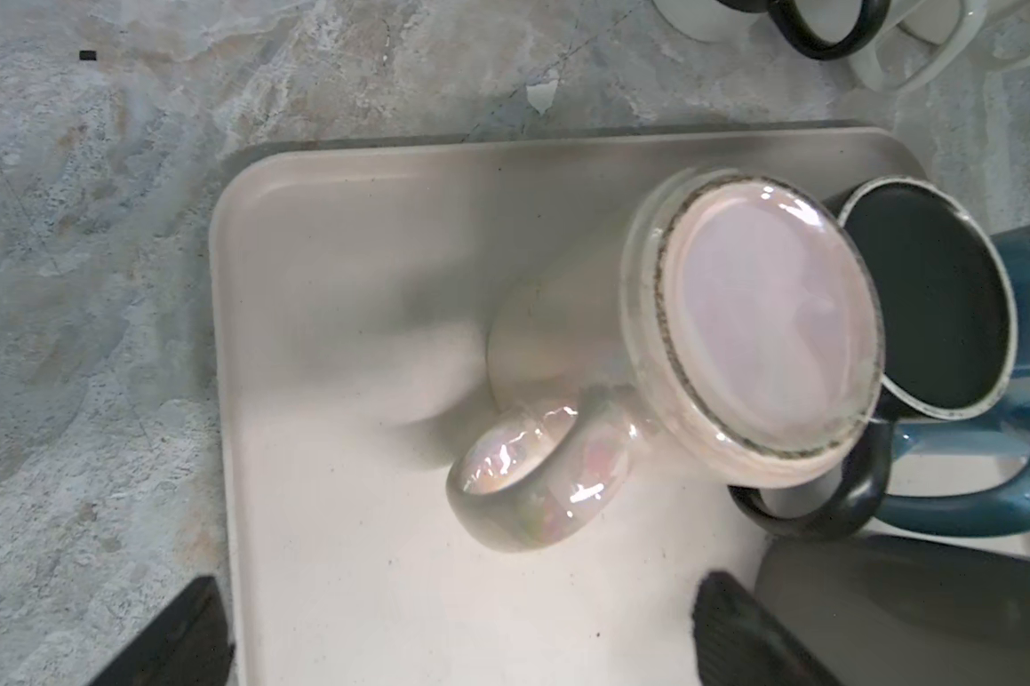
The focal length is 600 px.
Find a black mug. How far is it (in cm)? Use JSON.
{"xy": [941, 278], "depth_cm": 21.3}
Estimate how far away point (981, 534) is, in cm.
21.4
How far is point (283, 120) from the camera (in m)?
0.268
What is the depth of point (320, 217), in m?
0.257
